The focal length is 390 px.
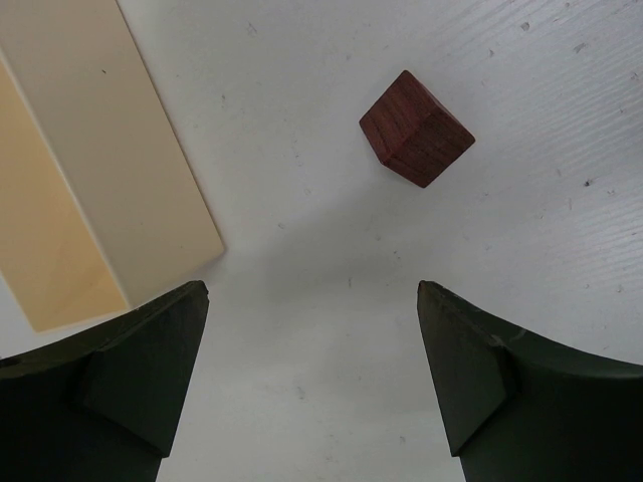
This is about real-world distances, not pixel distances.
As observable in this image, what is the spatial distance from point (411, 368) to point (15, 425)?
0.18m

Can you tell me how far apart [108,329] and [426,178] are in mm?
129

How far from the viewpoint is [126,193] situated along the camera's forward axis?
168mm

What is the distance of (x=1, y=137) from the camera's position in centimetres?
19.4

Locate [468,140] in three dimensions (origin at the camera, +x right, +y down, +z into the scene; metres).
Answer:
(0.058, -0.043, 0.156)

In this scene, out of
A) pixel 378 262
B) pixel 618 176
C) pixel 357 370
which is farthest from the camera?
pixel 357 370

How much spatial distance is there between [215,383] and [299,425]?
6.3cm

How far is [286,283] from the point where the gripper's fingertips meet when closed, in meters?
0.07

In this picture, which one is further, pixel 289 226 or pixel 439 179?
pixel 289 226

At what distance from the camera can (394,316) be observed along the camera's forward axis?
0.651ft

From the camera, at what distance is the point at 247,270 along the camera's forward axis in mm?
221

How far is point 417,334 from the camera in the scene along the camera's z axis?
197mm

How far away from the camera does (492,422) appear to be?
0.273 ft

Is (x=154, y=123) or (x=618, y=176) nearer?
(x=618, y=176)

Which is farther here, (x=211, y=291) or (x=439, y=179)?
(x=211, y=291)

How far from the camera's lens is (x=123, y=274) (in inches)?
6.16

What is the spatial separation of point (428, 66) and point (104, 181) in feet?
0.46

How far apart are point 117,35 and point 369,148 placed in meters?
0.13

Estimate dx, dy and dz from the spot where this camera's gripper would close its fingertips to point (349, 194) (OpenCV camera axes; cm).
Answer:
(1.7, -4.1, 3.5)

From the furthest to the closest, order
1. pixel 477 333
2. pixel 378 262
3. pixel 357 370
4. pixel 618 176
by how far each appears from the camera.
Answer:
pixel 357 370 → pixel 378 262 → pixel 618 176 → pixel 477 333

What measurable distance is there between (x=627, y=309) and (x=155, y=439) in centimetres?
18.0

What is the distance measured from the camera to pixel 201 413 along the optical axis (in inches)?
10.99

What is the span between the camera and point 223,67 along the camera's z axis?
0.18 metres

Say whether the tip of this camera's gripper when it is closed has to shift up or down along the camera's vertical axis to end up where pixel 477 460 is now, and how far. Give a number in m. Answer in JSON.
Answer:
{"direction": "down", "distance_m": 0.034}

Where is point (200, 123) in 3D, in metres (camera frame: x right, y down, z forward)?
(-0.063, -0.063, 0.199)

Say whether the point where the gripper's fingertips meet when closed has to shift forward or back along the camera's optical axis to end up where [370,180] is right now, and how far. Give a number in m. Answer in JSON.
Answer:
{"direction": "forward", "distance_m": 0.029}

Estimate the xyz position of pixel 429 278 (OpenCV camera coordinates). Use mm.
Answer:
(49, 15, 185)
